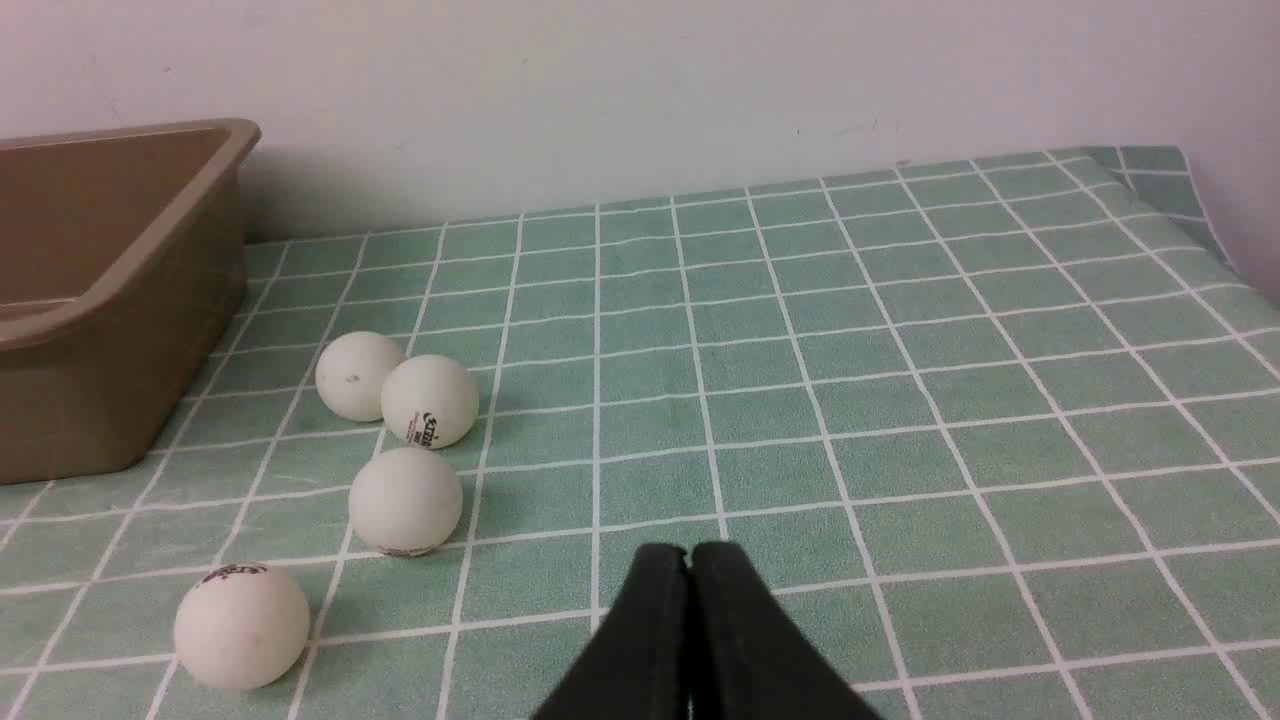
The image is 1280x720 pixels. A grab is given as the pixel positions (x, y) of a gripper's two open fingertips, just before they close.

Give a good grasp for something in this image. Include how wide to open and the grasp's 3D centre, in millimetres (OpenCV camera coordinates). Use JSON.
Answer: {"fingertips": [[329, 558], [494, 499]], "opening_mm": 62, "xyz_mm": [-92, 57, 340]}

